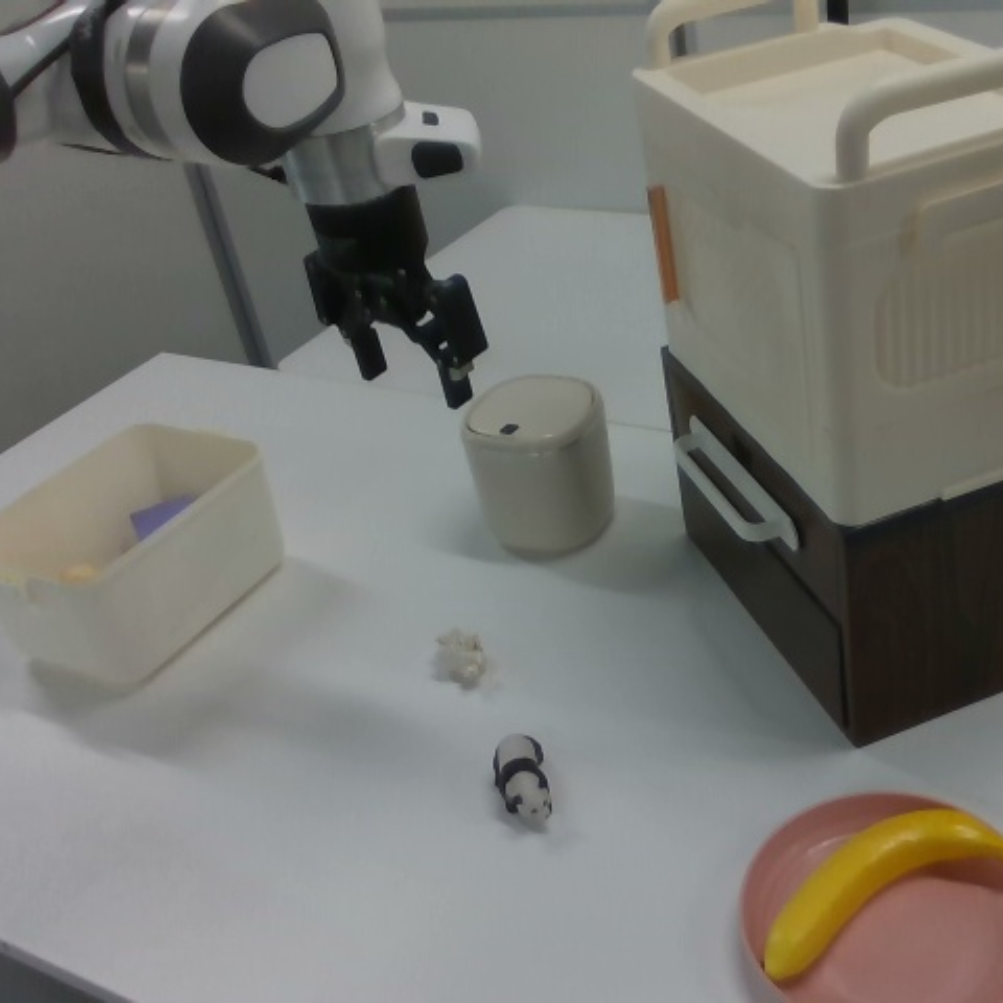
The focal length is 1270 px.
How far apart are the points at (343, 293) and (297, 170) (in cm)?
15.4
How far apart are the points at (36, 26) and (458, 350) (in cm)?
31.6
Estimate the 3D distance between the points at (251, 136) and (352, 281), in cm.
20.0
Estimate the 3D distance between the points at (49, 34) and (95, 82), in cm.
4.3
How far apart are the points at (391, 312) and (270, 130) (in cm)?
19.0
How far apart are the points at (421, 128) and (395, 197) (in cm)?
5.3
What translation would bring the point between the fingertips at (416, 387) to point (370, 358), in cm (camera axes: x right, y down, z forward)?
-3.8, -2.4, 1.3
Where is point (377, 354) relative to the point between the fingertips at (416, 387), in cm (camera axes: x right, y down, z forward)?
-3.4, -2.7, 1.7
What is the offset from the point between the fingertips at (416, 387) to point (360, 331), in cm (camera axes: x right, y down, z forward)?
-4.2, -4.3, -0.2
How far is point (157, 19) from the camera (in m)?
0.704
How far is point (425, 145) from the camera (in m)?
0.822
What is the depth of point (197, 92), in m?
0.694
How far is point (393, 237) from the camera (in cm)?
85.5
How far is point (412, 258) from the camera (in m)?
0.872
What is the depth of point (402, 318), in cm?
89.3
